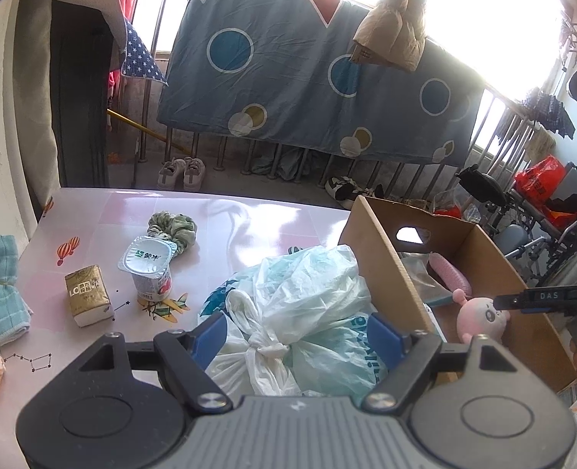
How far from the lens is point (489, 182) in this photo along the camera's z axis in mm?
1126

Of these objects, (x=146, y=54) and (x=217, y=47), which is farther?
(x=217, y=47)

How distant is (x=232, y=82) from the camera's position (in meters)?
1.195

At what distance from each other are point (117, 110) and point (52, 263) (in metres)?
1.268

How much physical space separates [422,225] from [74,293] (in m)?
0.566

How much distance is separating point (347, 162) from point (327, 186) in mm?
187

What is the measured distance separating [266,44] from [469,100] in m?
1.186

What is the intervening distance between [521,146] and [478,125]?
0.539 metres

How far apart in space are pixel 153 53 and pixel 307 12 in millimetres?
755

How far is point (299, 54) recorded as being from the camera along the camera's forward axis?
3.782 ft

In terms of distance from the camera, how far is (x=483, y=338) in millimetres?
77

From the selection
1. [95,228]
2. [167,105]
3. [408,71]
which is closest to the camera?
[95,228]

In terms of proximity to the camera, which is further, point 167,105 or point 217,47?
point 167,105

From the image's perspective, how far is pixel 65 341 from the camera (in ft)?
0.818

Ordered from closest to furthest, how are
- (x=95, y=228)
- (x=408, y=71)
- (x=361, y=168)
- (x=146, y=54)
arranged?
(x=95, y=228)
(x=146, y=54)
(x=408, y=71)
(x=361, y=168)

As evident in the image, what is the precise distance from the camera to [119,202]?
0.462m

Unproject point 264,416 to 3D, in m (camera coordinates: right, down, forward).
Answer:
(-0.006, 0.039, 0.053)

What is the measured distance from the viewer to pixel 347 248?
13.31 inches

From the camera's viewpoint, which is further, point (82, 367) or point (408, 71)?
point (408, 71)

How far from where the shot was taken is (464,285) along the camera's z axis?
42.3 centimetres

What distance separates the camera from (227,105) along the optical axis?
126.5 centimetres

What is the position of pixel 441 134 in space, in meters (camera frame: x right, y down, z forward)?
(0.903, -0.608, 1.453)

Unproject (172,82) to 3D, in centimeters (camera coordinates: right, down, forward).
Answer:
(-54.5, -72.1, 113.0)
